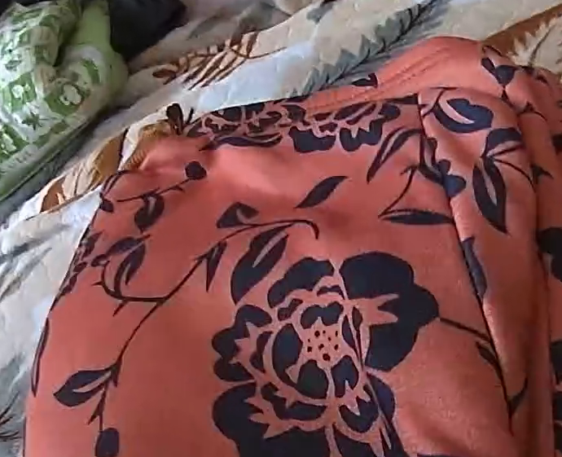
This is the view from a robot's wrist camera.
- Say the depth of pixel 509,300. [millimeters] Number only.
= 113
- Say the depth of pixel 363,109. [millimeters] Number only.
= 211
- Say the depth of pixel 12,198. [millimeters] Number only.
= 589
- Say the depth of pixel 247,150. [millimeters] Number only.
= 233
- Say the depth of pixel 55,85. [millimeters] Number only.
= 490
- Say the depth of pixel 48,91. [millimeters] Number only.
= 486
